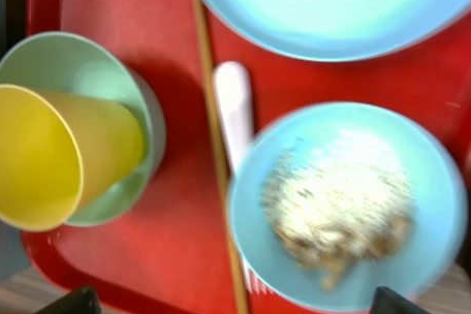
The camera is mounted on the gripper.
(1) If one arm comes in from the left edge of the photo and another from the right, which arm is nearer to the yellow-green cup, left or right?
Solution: Left.
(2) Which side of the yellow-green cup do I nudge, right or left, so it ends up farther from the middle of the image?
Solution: Right.
